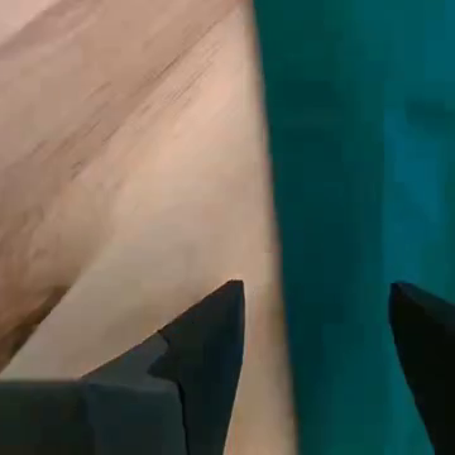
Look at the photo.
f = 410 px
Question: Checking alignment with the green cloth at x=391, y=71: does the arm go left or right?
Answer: right

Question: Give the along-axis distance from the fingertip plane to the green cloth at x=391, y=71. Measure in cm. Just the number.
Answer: 7.4

